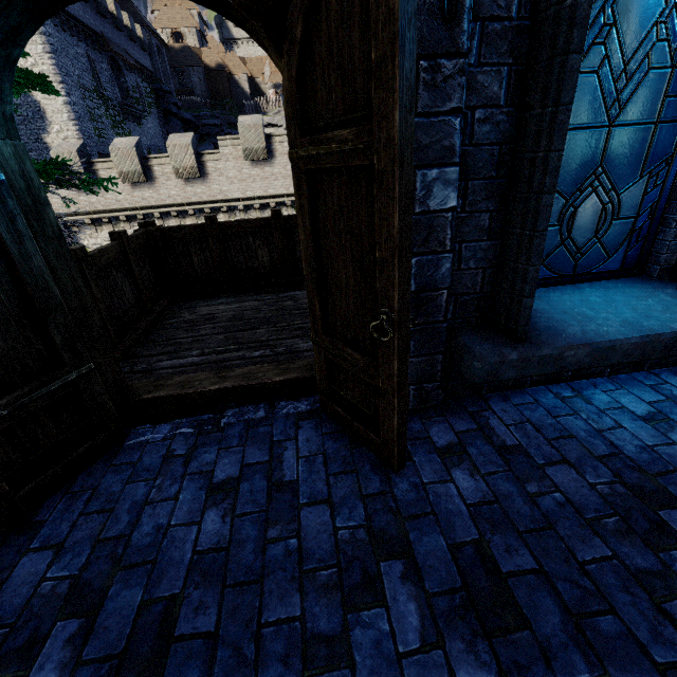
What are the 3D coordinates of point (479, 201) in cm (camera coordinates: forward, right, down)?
(207, 87, -84)

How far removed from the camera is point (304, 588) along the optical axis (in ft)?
5.22

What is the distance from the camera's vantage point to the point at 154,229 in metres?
5.08

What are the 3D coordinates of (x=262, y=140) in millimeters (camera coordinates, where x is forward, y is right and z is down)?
(19000, -4245, -11133)

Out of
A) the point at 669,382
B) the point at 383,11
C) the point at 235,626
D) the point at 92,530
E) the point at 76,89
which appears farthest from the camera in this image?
the point at 76,89

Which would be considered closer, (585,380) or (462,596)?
(462,596)

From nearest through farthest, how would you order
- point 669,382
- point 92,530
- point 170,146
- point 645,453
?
point 92,530
point 645,453
point 669,382
point 170,146

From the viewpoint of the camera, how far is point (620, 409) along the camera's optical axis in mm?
2496

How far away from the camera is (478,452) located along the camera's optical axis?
2240 millimetres

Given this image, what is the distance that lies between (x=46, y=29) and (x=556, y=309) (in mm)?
33470

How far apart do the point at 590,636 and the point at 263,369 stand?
267 cm

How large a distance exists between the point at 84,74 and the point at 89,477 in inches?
1361

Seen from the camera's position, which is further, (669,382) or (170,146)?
(170,146)

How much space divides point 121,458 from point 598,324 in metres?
3.52

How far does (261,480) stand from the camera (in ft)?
7.10

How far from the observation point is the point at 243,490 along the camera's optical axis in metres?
2.11

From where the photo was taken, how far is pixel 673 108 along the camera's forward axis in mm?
2361

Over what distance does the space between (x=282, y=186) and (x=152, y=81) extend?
1237 inches

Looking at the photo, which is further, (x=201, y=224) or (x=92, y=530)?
(x=201, y=224)

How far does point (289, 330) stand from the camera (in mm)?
4133

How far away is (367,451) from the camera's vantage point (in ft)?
7.61

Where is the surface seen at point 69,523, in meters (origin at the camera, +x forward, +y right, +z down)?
(1.99, -1.59, 1.09)

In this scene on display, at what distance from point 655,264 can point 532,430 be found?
6.06 feet
